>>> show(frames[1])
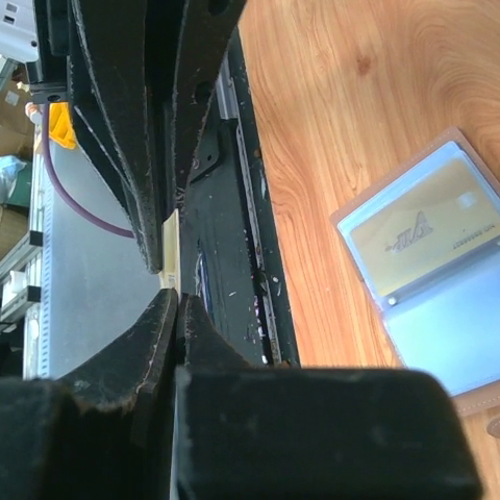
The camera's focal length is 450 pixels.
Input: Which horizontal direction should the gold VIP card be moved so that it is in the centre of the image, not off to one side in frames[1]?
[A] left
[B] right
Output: [A]
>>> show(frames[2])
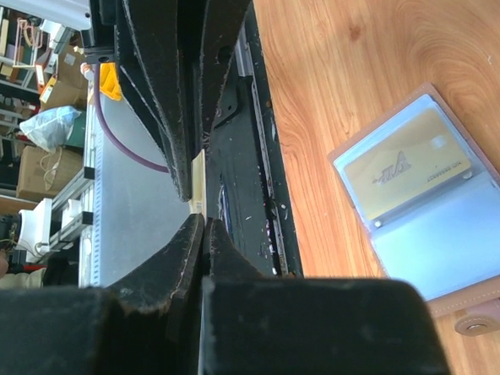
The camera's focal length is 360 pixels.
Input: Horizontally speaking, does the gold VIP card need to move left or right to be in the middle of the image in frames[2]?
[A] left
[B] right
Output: [A]
